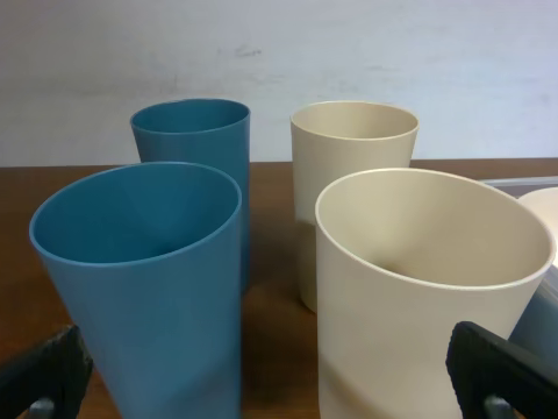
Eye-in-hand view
Question: Which way should I jog the tool to line it up with the blue cup located at x=135, y=231, left or right?
Answer: left

Question: Along the viewing direction, how far away is the blue cup located at x=135, y=231? Use millimetres.
Answer: approximately 209 mm

